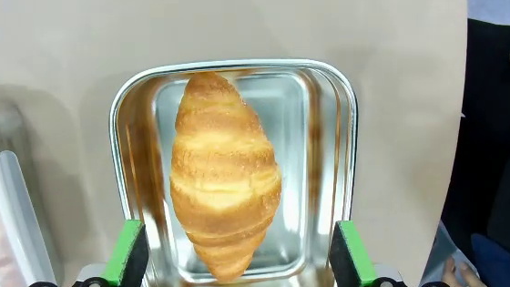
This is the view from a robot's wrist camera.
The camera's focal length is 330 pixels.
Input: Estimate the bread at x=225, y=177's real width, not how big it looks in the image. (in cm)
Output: 6.5
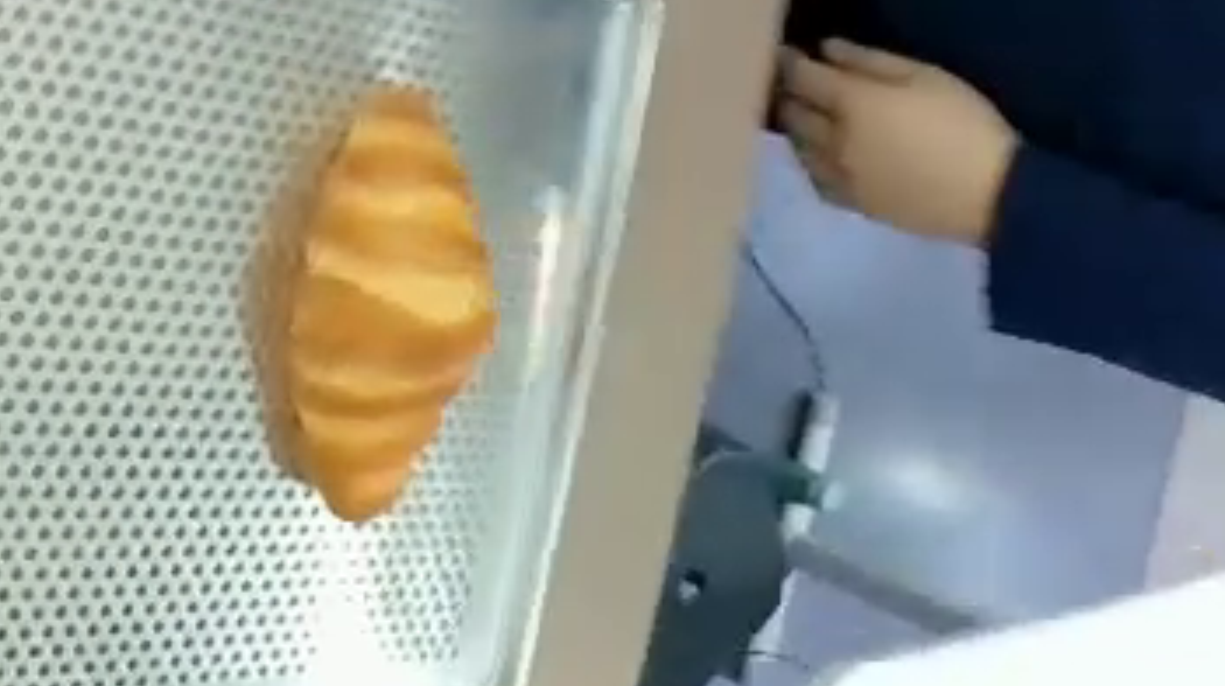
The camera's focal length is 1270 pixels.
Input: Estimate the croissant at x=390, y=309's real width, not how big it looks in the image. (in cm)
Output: 6.6
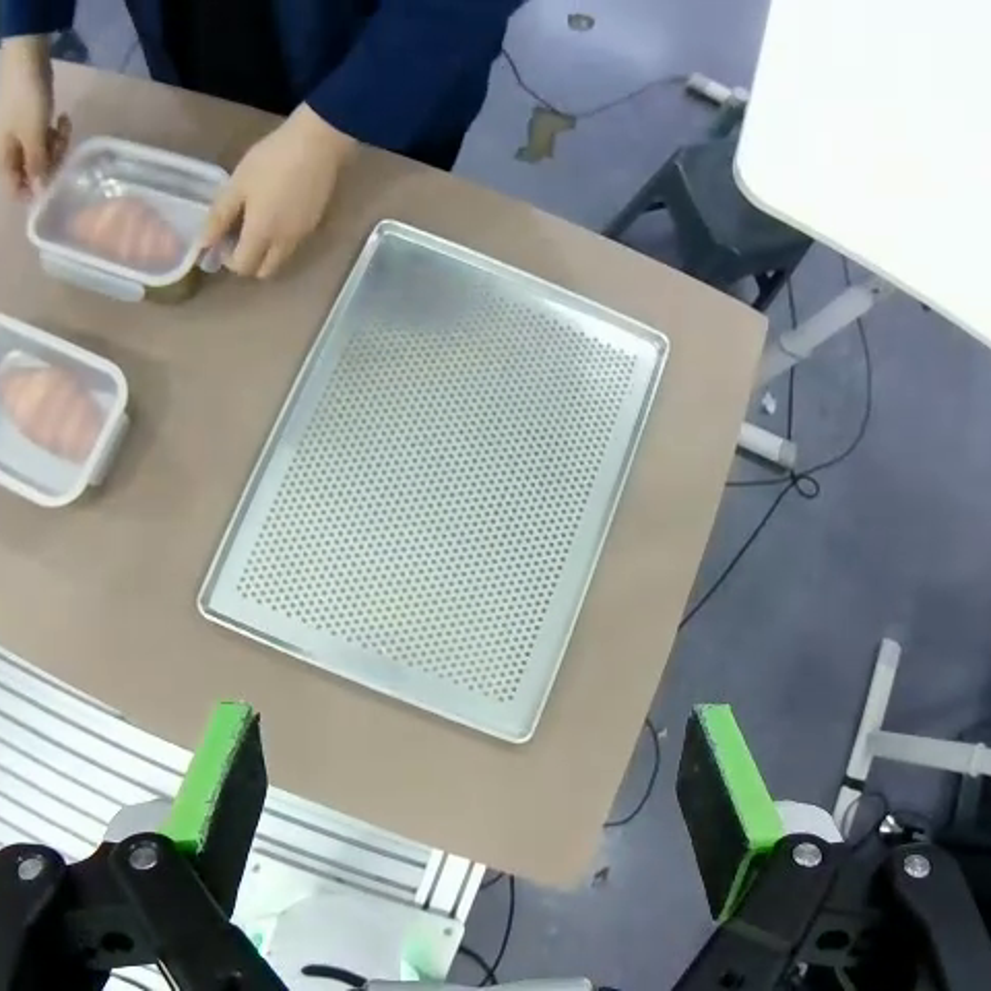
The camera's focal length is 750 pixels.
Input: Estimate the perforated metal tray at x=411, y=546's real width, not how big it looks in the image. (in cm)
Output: 30.6
